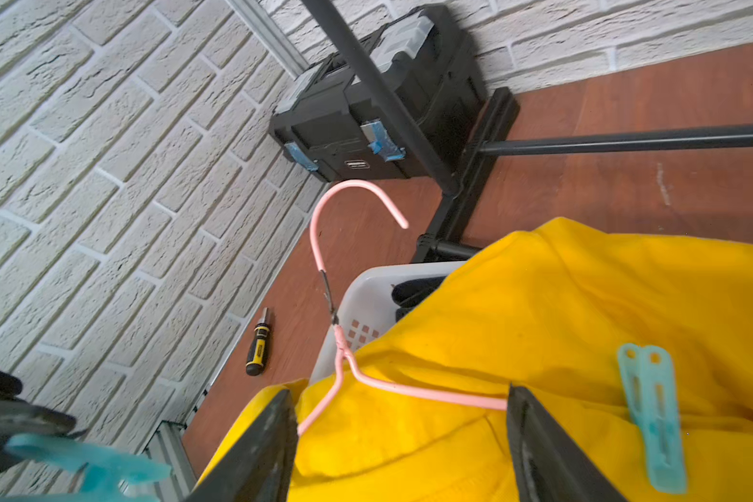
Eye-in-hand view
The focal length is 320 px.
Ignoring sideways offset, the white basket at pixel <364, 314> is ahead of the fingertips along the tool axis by 8.1 inches.
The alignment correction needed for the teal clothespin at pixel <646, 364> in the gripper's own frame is 4.3 inches to the right and 1.2 inches down.
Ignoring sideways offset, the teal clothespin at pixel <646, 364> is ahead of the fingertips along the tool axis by 1.7 inches.
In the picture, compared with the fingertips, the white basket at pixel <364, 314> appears higher.
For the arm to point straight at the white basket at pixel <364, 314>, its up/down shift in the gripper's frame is 5.9 inches down.
